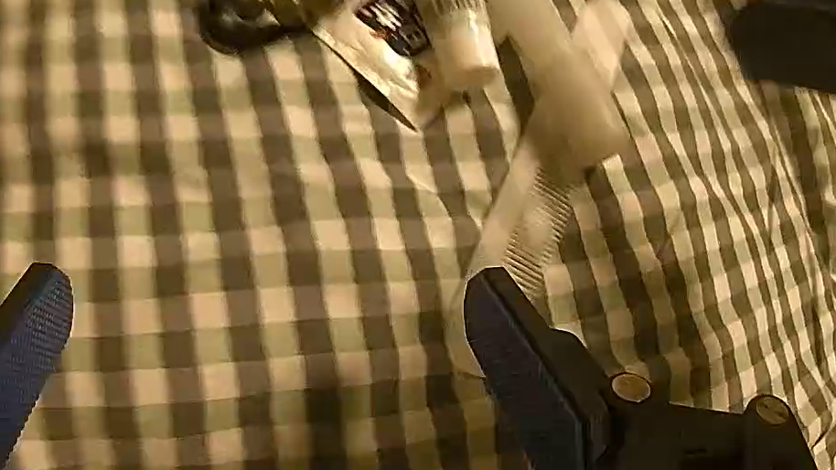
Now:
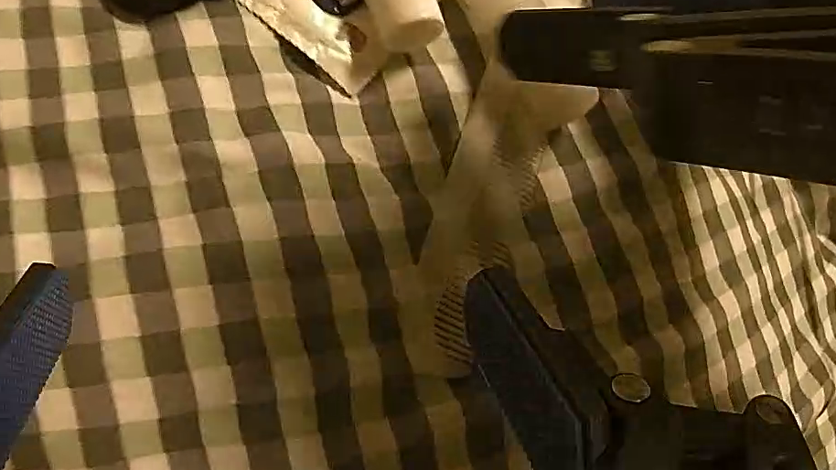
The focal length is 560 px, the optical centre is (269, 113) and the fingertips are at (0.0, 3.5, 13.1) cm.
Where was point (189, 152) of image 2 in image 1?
[276, 172]
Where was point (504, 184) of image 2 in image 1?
[542, 212]
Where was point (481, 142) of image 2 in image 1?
[525, 174]
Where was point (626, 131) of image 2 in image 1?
[654, 171]
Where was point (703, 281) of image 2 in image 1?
[715, 309]
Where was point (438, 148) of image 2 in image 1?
[488, 178]
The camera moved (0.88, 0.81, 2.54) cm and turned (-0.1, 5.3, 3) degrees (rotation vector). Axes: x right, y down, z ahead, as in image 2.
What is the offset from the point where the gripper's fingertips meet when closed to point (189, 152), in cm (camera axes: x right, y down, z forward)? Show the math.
In image 1: (276, 172)
Lens distortion: small
Corrected for the turn = (276, 172) rotated by (0.1, -5.3, -3) degrees = (227, 172)
Parallax in x = 227 − 189 = 38 px
Pixels from centre = 227 − 269 = -42 px
Depth = (focal length × move right − pixels from centre × move ahead) ÷ parallax = (560 × 0.88 − (-42) × 2.54) ÷ 38 = (492.8 − (-106.68)) ÷ 38 = 599.48 ÷ 38 = 15.8 cm
Right of the camera = (x − centre x) × depth ÷ focal length = (189 − 269) × 15.8 ÷ 560 = -2.3 cm
Down from the camera = (y − centre y) × depth ÷ focal length = (152 − 113) × 15.8 ÷ 560 = 1.1 cm
Offset = (right, down, depth) − fingertips = (-2.3, 1.1, 15.8) − (0.0, 3.5, 13.1) = (-2.3, -2.4, 2.7) cm
Between the fingers? no
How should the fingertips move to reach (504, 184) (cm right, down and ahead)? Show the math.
In image 1: (542, 212)
Lens distortion: too large to triangulate
Depth ≈ 16.0 cm
Right of the camera ≈ 7.2 cm
Down from the camera ≈ 2.2 cm
Offset = (right, down, depth) − fingertips = (7.2, 2.2, 16.0) − (0.0, 3.5, 13.1) = (7.2, -1.3, 2.9) cm
Between the fingers? no
